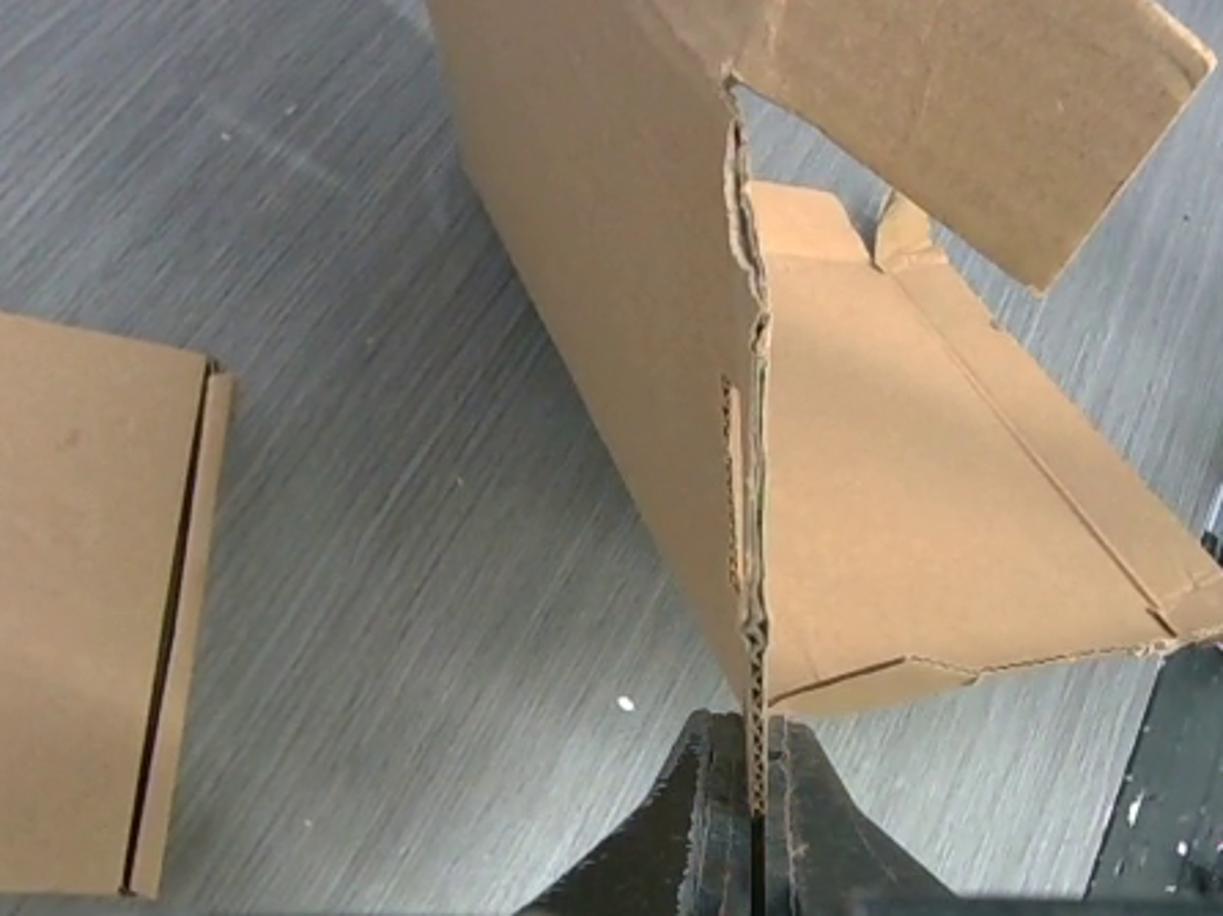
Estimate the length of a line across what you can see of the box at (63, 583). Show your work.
Actual size ~ 13.1 cm
Endpoints: (63, 327), (63, 889)
Size in the image = 889 - 327 = 562 px
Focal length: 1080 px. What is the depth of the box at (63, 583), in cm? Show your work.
Distance = focal length * actual size / size in the image = 1080 * 13.1 / 562 = 25.2 cm
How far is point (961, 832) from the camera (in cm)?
38.4
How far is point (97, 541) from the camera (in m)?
0.250
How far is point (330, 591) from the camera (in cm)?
30.1
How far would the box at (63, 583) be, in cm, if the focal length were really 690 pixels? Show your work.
Distance = focal length * actual size / size in the image = 690 * 13.1 / 562 = 16.1 cm
